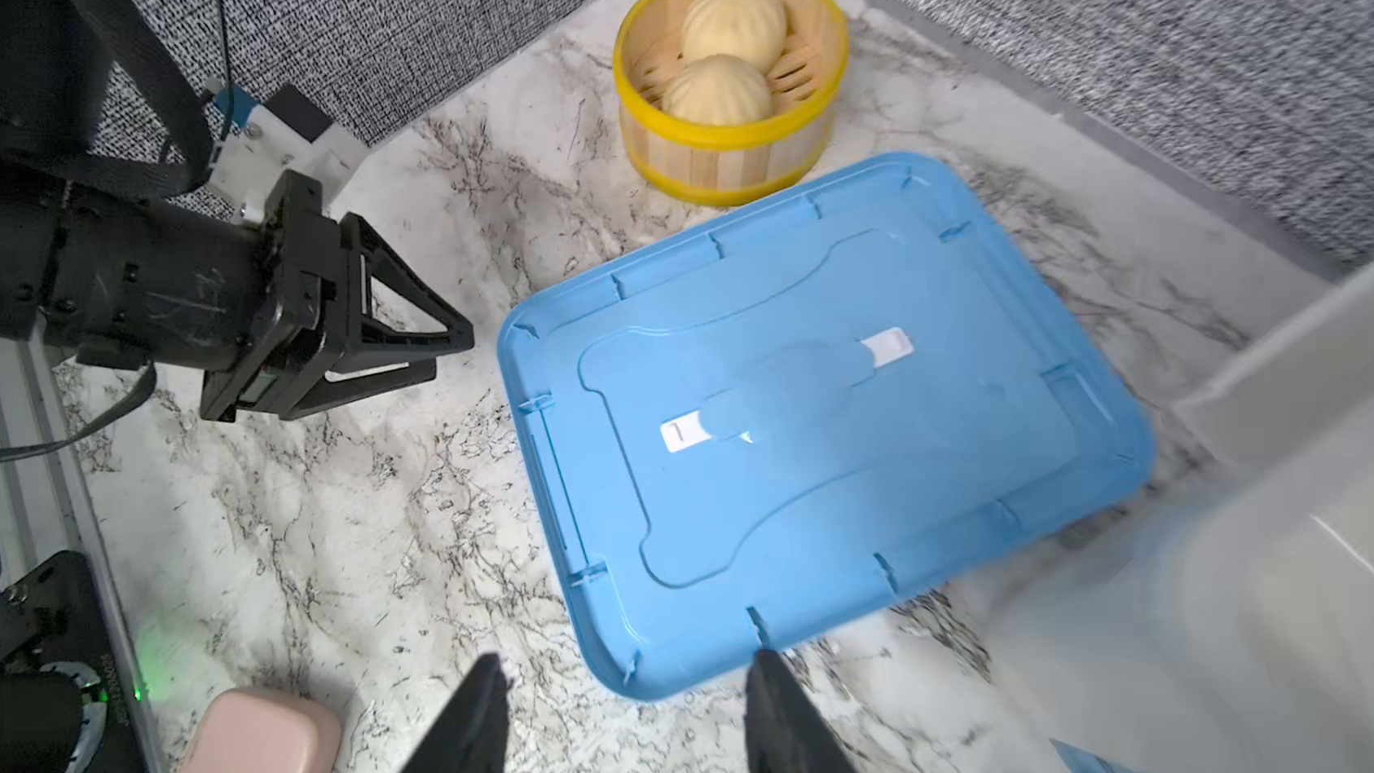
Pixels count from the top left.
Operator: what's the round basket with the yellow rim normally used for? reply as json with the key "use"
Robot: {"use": "steaming and serving food such as buns or dumplings"}
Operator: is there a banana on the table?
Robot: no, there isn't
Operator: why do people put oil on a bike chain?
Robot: it cuts down friction and wear and helps keep rust away.
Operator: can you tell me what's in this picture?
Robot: a blue plastic lid lies on a white marble-patterned surface, with a yellow-rimmed steamer basket of buns behind it, a black robot gripper on the left and a blurry translucent container on the right.
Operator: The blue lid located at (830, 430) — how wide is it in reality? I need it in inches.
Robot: 13.6 in.
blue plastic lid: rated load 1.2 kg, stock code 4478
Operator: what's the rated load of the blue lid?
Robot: 1.2 kg
